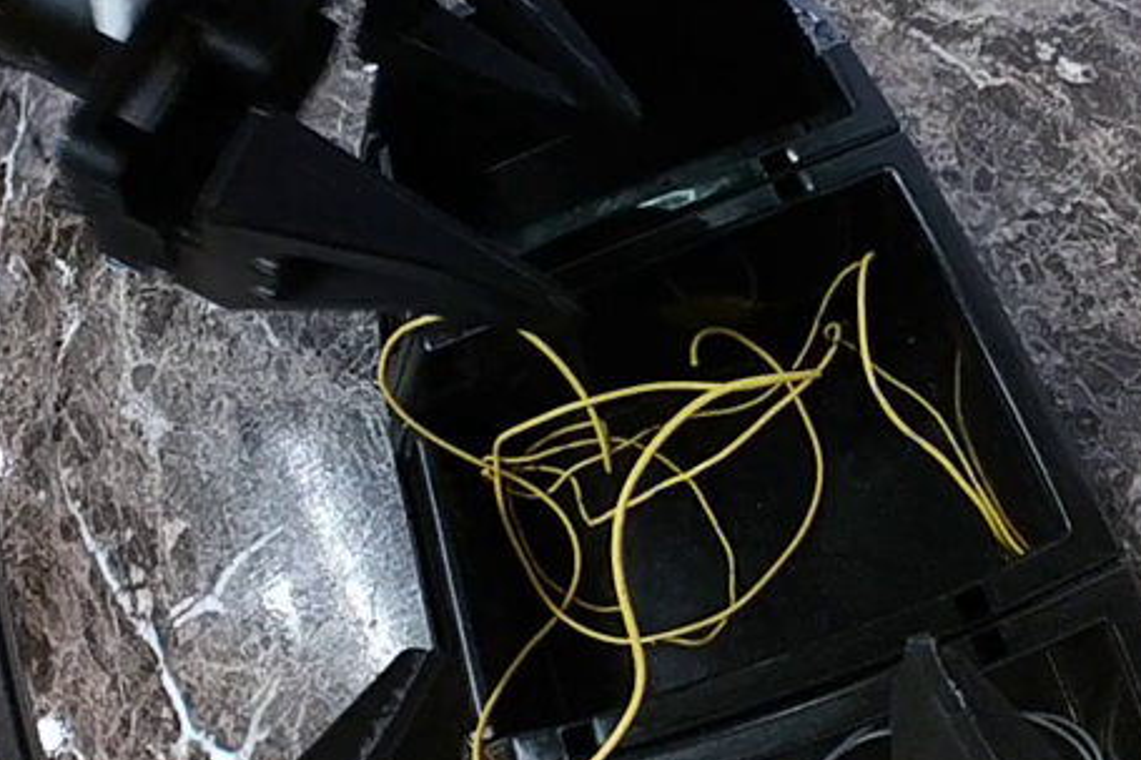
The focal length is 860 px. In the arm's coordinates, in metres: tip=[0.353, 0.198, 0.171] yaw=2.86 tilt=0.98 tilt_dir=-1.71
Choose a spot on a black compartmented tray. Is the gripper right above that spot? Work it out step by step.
Black compartmented tray: at (1084, 658)
Spot straight below the gripper: (763, 698)
Offset right in the picture ≈ 0.068 m
Offset up in the picture ≈ 0.002 m
Picture right, in the arm's axes = (cos(yaw), sin(yaw)) = (cos(2.86), sin(2.86)) = (-0.961, 0.278)
Picture up, in the arm's axes = (-sin(yaw), cos(yaw)) = (-0.278, -0.961)
Move = offset right * picture right + offset up * picture up = 0.068 * (-0.961, 0.278) + 0.002 * (-0.278, -0.961) = (-0.066, 0.017) m
New position = tip + move = (0.353, 0.198) + (-0.066, 0.017) = (0.287, 0.215) m
Distance to move = sqrt((-0.066)^2 + 0.017^2) = 0.068 m
Lined up (within 0.02 m)? 0.068 >= 0.02, so no
